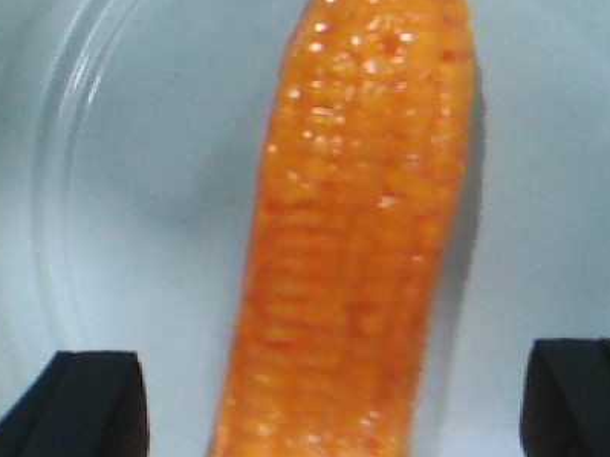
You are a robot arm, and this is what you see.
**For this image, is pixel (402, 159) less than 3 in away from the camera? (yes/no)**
No.

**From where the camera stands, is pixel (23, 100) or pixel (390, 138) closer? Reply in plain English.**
Of pixel (390, 138) and pixel (23, 100), the one nearer the lens is pixel (390, 138).

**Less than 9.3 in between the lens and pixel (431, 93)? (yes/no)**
Yes.

